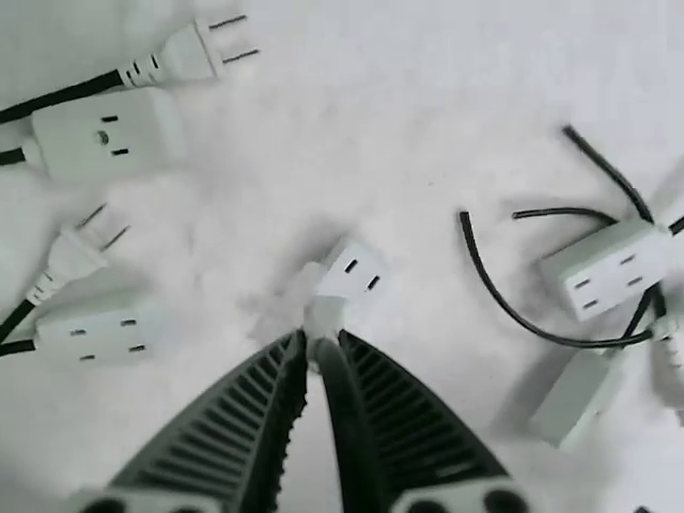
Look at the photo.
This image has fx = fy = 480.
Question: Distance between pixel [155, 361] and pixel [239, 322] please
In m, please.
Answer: 0.043 metres

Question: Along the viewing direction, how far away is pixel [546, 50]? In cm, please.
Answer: 21.1 centimetres

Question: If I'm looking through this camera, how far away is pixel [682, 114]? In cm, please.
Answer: 22.5 centimetres

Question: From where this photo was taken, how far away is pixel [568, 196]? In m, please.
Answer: 0.229 metres

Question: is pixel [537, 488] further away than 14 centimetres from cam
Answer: yes

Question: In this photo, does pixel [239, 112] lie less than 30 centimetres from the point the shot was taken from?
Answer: yes

